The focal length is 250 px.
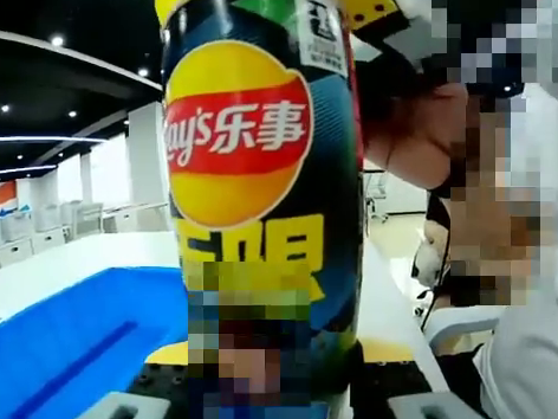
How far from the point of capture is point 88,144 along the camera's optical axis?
14.956 ft

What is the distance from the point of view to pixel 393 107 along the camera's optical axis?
14.4 cm

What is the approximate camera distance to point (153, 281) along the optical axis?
22.1 centimetres

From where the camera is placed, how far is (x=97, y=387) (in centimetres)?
12.5

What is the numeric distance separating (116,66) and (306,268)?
3639 millimetres

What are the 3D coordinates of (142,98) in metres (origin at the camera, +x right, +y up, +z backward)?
(-2.458, 2.035, -3.706)

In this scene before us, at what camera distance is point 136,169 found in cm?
381.2

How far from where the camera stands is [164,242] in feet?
2.28

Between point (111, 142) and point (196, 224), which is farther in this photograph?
point (111, 142)

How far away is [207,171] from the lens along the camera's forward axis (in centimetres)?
5.5

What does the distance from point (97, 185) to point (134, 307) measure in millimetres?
5923

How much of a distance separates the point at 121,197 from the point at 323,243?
216.49 inches

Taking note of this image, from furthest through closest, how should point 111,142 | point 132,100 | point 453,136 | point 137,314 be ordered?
point 111,142
point 132,100
point 137,314
point 453,136

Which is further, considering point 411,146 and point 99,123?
point 99,123

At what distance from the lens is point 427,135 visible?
0.14 meters

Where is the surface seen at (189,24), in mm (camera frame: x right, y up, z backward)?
(-24, 50, -50)

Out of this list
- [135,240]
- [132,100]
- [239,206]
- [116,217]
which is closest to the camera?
[239,206]

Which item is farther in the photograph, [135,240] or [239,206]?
[135,240]

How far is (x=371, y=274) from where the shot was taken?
1.129 ft

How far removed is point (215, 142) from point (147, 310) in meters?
0.25

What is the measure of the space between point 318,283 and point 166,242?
726 mm

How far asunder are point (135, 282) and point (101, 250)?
22.65 inches

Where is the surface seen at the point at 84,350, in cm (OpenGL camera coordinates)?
(-19.3, -13.5, -15.9)
